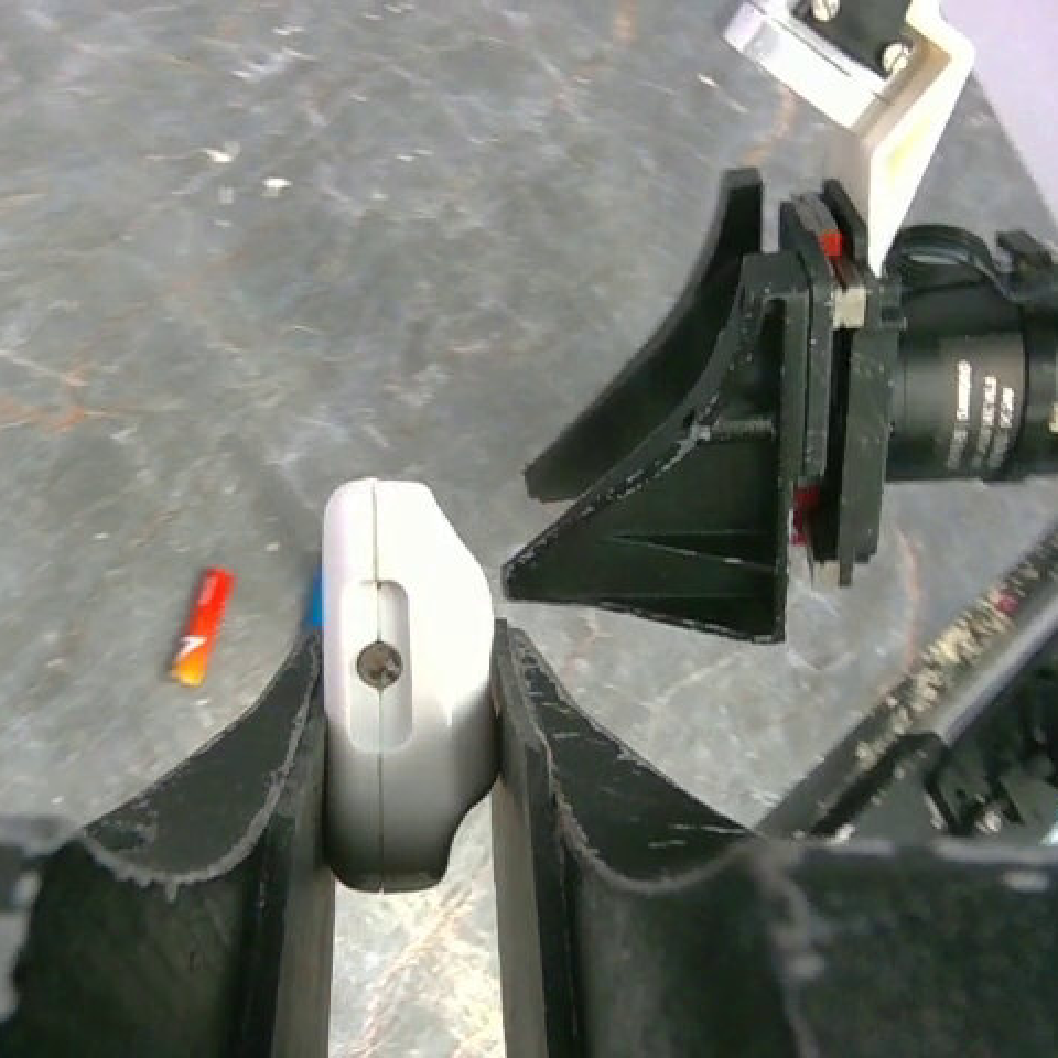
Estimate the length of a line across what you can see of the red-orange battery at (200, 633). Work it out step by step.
True span ≈ 4.4 cm
Edge pixels: (184, 684), (222, 569)
Apparent span = √((222 - 184)² + (684 - 569)²) = 121 px
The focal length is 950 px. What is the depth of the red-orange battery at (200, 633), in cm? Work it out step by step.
Distance from the camera = focal length × true span / apparent span = 950 × 4.4 / 121 = 34.5 cm
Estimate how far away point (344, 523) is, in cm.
11.1
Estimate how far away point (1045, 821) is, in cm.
48.3
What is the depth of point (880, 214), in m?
0.214
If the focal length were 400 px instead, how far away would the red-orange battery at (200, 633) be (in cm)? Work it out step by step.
Distance from the camera = focal length × true span / apparent span = 400 × 4.4 / 121 = 14.5 cm
